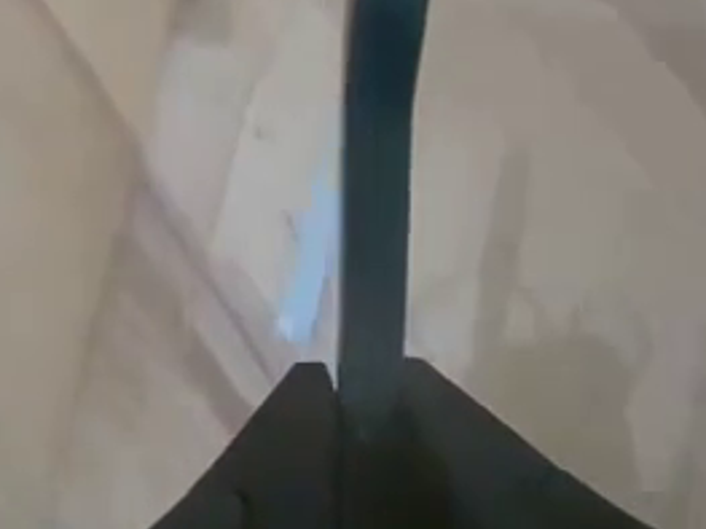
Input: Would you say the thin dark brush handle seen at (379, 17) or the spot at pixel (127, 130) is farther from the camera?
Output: The spot at pixel (127, 130).
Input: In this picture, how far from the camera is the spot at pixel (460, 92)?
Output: 8.4 inches.
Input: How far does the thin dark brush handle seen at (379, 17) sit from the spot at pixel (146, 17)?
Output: 5.9 inches.
